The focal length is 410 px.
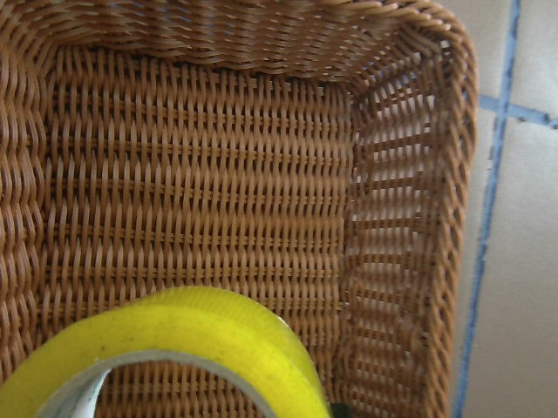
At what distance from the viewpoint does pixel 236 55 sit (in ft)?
0.72

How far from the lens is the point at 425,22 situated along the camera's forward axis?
196 mm

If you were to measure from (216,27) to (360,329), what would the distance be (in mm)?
189

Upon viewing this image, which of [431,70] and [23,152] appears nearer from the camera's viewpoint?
[23,152]

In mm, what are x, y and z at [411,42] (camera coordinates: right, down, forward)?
(68, -88, 210)

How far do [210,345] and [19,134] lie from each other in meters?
0.15

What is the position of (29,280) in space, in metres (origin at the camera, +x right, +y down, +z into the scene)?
(-0.124, 0.034, 0.200)

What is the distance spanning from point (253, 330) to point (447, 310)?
13.6cm

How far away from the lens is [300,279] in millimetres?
250

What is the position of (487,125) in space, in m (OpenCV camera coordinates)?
(0.153, -0.063, 0.297)

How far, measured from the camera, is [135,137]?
214 millimetres

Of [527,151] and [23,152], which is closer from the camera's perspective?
[23,152]

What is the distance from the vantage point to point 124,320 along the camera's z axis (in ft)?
0.40

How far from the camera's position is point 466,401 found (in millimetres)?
305

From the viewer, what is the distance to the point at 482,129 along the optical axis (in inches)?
11.65

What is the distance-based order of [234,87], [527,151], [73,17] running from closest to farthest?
1. [73,17]
2. [234,87]
3. [527,151]

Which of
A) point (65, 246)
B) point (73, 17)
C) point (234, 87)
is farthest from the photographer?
point (234, 87)

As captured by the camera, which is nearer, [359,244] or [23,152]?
[23,152]

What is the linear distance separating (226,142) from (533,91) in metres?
0.24

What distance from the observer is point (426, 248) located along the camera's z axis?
0.22 m

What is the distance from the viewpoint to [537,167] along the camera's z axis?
1.034 ft

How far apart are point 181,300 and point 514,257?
0.28m

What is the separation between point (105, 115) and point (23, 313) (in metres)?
0.11
